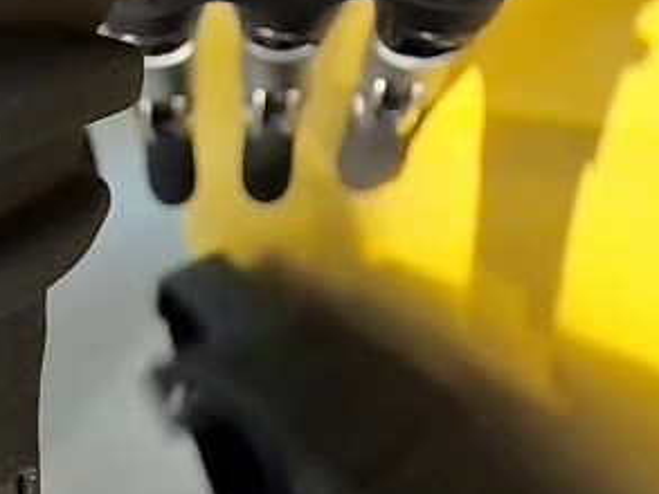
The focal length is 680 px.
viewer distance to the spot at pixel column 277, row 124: 16 cm
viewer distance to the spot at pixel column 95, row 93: 6 cm
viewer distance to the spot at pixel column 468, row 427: 15 cm
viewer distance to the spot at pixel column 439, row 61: 13 cm
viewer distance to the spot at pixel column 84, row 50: 5 cm
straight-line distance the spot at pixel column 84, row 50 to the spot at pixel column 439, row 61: 9 cm
